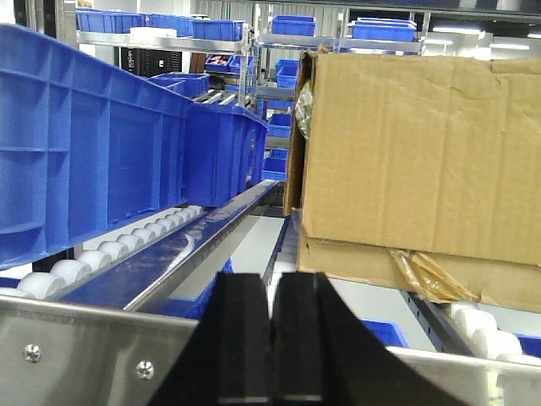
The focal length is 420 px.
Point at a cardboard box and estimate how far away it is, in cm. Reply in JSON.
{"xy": [423, 160], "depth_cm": 34.3}
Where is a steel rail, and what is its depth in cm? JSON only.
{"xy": [93, 354], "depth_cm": 20.5}
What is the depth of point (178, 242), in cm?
35.5
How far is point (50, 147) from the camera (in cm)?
32.3
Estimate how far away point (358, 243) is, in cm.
36.2
